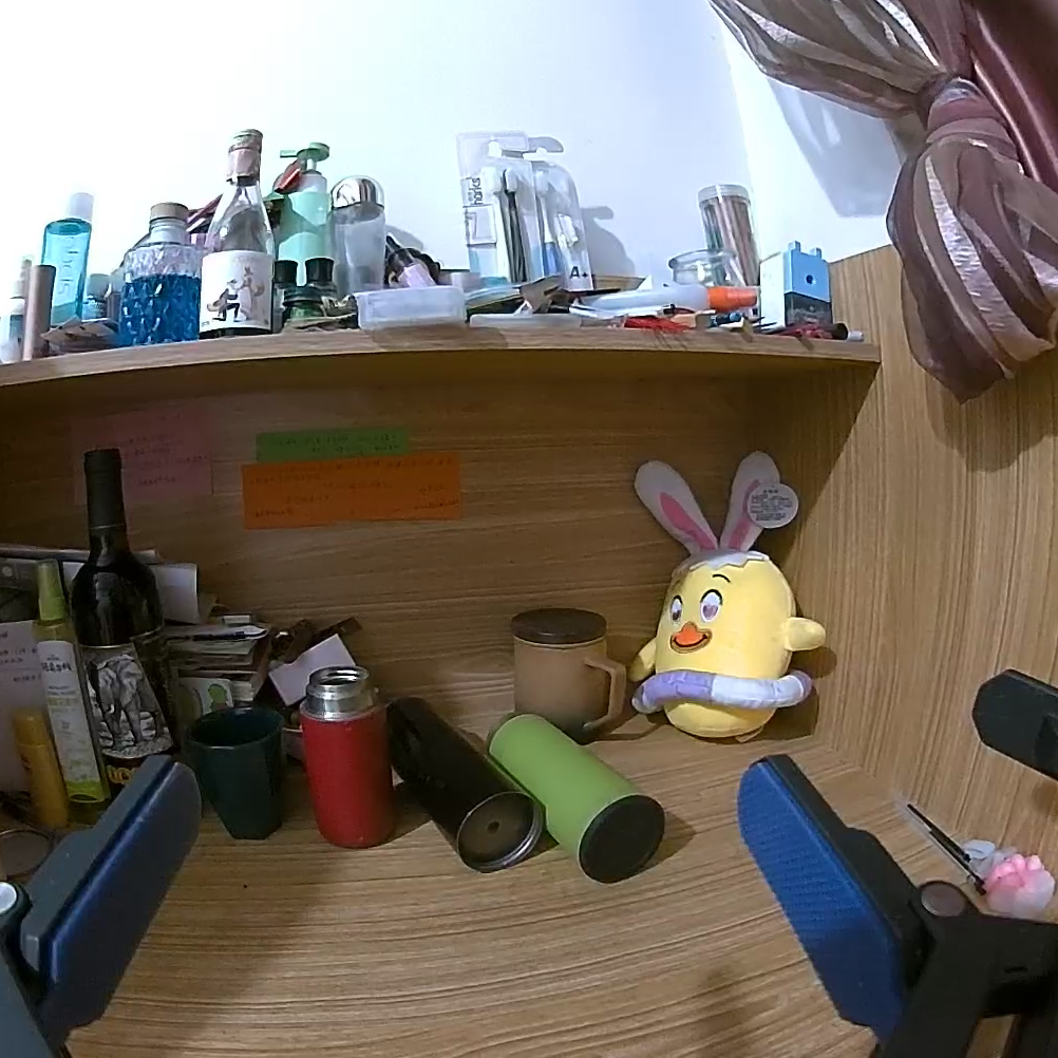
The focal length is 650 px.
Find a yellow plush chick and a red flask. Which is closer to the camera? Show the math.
Yellow plush chick: pixel (731, 630), depth ≈ 54.7 cm
Red flask: pixel (343, 721), depth ≈ 42.3 cm
Comparison: 42.3 < 54.7
Answer: red flask
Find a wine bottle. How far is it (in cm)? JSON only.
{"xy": [114, 592], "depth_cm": 41.1}
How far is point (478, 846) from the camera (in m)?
0.416
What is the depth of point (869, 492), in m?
0.478
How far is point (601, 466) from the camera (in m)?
0.646
